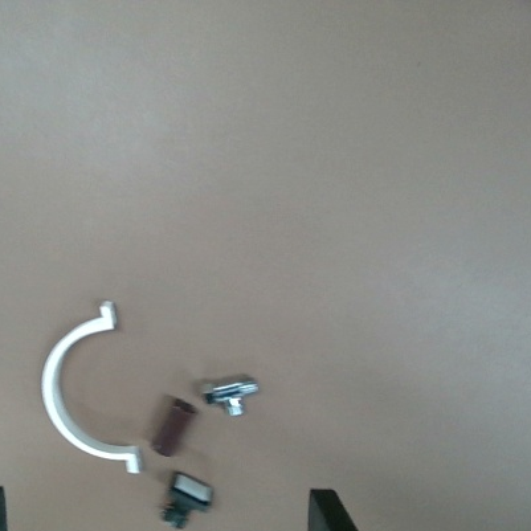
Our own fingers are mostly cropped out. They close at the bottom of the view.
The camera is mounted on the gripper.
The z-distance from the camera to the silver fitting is 57.1 centimetres.
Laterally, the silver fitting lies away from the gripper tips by 5.3 centimetres to the right.
